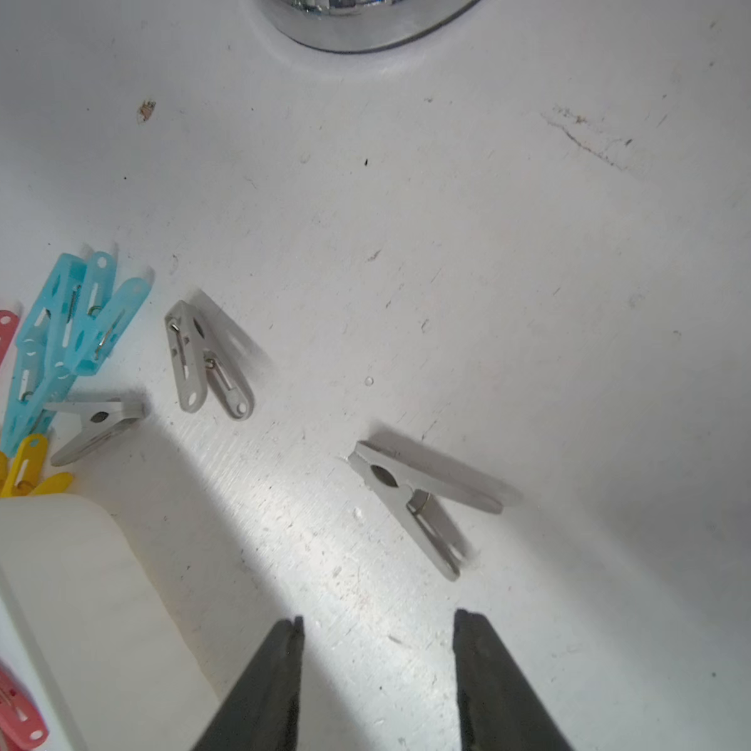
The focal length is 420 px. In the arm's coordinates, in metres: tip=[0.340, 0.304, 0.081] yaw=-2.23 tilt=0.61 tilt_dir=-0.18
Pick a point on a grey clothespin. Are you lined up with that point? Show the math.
Grey clothespin: pixel (406, 486)
Going straight down, the gripper lands at: (410, 541)
Error right in the picture ≈ -0.001 m
Error up in the picture ≈ 0.019 m
Picture right, in the arm's axes = (cos(yaw), sin(yaw)) = (cos(-2.23), sin(-2.23)) = (-0.612, -0.790)
Picture up, in the arm's axes = (-sin(yaw), cos(yaw)) = (0.790, -0.612)
Move = error right · picture right + error up · picture up = -0.001 · (-0.612, -0.790) + 0.019 · (0.790, -0.612) = (0.016, -0.011) m
Target = tip + move = (0.340, 0.304) + (0.016, -0.011) = (0.356, 0.293) m
Distance to move = √(0.016² + (-0.011)²) = 0.019 m
Lined up (within 0.02 m)? 0.019 < 0.02, so yes
